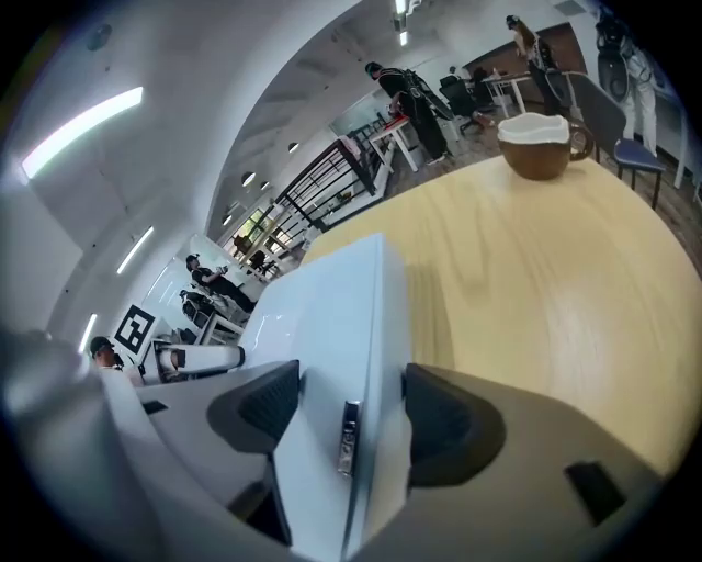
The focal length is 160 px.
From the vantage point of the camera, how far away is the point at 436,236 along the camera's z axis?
0.20 meters

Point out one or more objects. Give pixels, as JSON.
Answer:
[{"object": "small metal clasp", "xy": [348, 437]}]

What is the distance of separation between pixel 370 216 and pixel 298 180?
261.5 centimetres

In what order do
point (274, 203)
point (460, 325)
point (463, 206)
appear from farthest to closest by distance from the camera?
point (274, 203) > point (463, 206) > point (460, 325)

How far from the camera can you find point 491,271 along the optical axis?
0.13m

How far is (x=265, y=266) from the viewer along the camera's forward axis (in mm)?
3789

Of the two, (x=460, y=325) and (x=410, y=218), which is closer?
(x=460, y=325)

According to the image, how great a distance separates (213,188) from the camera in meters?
2.51

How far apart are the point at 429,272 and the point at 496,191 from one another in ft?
0.52

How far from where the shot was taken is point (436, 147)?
180.2cm

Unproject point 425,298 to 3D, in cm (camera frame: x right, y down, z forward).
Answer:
(7.4, 1.7, 16.2)

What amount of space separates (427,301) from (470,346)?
0.06m

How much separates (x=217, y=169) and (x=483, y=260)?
152.80 inches

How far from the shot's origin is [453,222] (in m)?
0.19

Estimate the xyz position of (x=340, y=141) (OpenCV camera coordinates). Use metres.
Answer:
(-0.166, -1.852, 1.779)

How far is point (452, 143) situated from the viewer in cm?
209.6

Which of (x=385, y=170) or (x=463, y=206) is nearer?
(x=463, y=206)

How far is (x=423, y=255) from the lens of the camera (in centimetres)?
19.3
